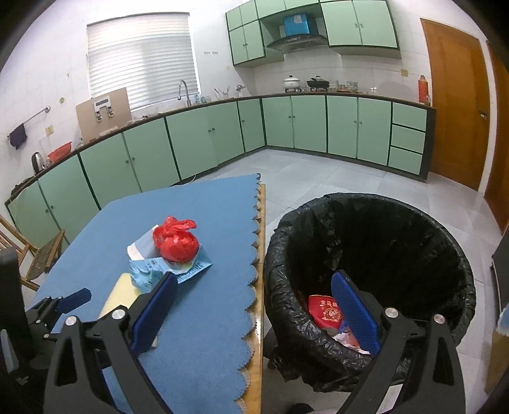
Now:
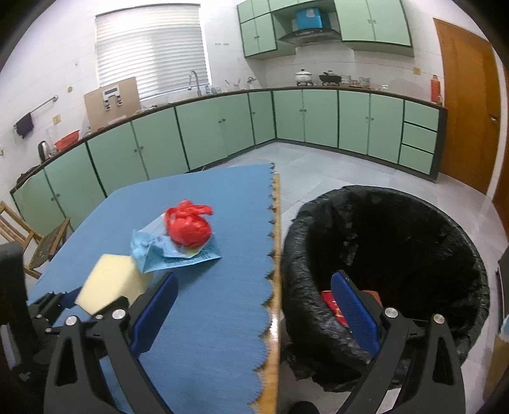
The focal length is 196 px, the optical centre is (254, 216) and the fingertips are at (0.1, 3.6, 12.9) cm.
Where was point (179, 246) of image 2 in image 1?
[171, 263]
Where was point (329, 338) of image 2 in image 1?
[307, 340]
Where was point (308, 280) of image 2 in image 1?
[287, 286]
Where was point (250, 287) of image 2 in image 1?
[235, 294]
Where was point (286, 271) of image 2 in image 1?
[267, 279]
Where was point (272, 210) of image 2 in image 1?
[257, 220]
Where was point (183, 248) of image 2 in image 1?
[176, 264]
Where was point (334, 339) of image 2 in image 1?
[311, 341]
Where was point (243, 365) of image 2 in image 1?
[230, 365]
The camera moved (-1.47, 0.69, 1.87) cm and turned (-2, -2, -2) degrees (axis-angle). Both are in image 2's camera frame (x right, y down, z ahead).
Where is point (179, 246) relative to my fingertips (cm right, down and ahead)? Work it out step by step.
Match in image 1: (171, 263)
Lens distortion: small
Without the rotation = (171, 263) rotated by (2, 2, 2) degrees = (178, 252)
Parallax in y = 252 - 246 = 6 px, too small to triangulate
Depth ≈ 23.2 cm
Right of the camera ≈ -9.5 cm
Down from the camera ≈ 3.8 cm
Offset = (right, down, depth) - fingertips = (-9.5, 3.8, 23.2) - (0.1, 3.6, 12.9) = (-9.6, 0.2, 10.3) cm
Between the fingers? no
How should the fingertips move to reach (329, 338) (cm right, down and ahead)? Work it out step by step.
Match in image 1: (307, 340)
Lens distortion: too large to triangulate
Depth ≈ 13.7 cm
Right of the camera ≈ 6.5 cm
Down from the camera ≈ 10.5 cm
Offset = (right, down, depth) - fingertips = (6.5, 10.5, 13.7) - (0.1, 3.6, 12.9) = (6.4, 6.9, 0.8) cm
Between the fingers? no
